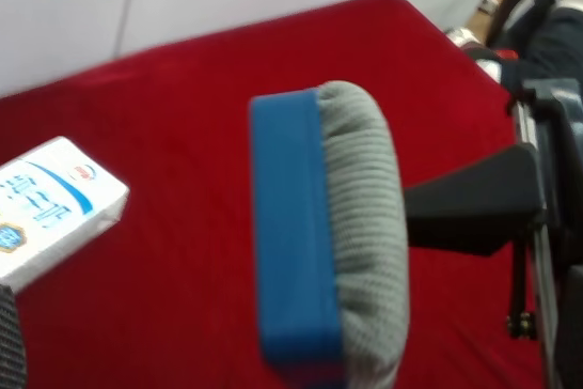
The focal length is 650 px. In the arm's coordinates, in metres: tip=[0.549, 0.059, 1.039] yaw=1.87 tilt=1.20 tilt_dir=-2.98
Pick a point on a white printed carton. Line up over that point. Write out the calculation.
White printed carton: pixel (10, 226)
Going straight down, the gripper lands at: (291, 322)
Error right in the picture ≈ -0.086 m
Error up in the picture ≈ 0.198 m
Picture right, in the arm's axes = (cos(yaw), sin(yaw)) = (cos(1.87), sin(1.87)) = (-0.295, 0.956)
Picture up, in the arm's axes = (-sin(yaw), cos(yaw)) = (-0.956, -0.295)
Move = error right × picture right + error up × picture up = -0.086 × (-0.295, 0.956) + 0.198 × (-0.956, -0.295) = (-0.164, -0.141) m
Goal = tip + move = (0.549, 0.059) + (-0.164, -0.141) = (0.385, -0.082) m
Length of the move = √((-0.164)² + (-0.141)²) = 0.216 m
Lined up before moving (within 0.02 m)? 0.216 ≥ 0.02, so no
